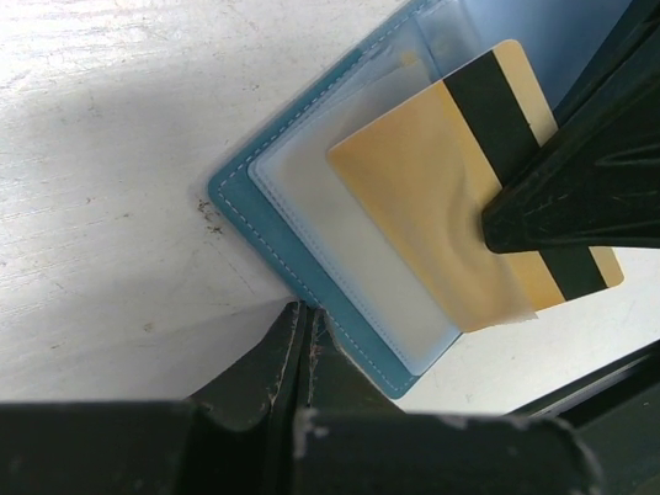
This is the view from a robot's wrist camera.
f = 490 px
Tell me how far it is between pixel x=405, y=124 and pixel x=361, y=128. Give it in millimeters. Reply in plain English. Roughly 12 millimetres in a straight line.
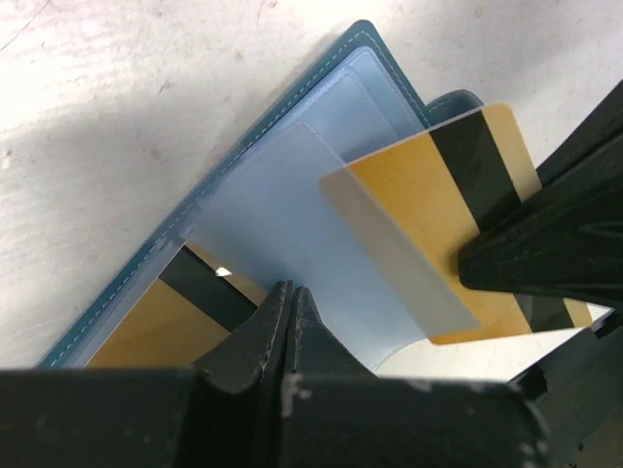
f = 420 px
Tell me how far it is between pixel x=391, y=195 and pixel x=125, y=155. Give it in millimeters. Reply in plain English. Roughly 78 millimetres in a straight line.
